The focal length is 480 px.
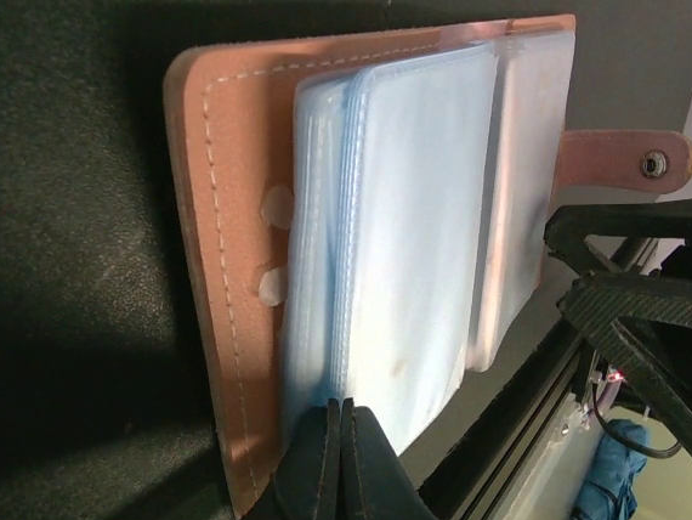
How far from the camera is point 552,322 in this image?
0.881 feet

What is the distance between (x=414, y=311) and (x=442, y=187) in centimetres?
2.7

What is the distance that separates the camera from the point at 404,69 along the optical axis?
0.074 meters

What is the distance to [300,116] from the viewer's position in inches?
2.53

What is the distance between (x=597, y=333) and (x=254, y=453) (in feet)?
0.386

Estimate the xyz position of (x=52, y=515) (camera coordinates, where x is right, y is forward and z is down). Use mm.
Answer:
(-38, 59, 33)

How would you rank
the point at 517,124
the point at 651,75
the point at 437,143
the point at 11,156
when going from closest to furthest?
the point at 11,156 → the point at 437,143 → the point at 517,124 → the point at 651,75

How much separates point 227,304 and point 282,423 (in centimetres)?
3.1

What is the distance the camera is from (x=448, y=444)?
0.185m

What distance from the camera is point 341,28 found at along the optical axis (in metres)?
0.079

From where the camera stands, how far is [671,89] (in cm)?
40.2

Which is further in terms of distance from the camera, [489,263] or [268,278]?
[489,263]

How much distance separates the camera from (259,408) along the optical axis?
81 mm

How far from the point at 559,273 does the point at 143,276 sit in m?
0.228

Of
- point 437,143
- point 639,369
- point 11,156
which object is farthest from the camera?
point 639,369

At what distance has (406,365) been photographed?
0.106m

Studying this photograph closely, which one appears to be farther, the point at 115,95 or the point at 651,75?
the point at 651,75

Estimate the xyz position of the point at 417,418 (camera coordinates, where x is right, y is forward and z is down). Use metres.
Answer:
(0.018, 0.122, 0.041)

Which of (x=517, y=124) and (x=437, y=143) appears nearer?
(x=437, y=143)

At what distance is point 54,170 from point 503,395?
24.7 centimetres

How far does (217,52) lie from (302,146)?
0.016 m

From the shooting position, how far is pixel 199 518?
8.1 centimetres

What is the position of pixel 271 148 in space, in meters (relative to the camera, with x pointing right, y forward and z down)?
(-0.010, 0.066, -0.015)
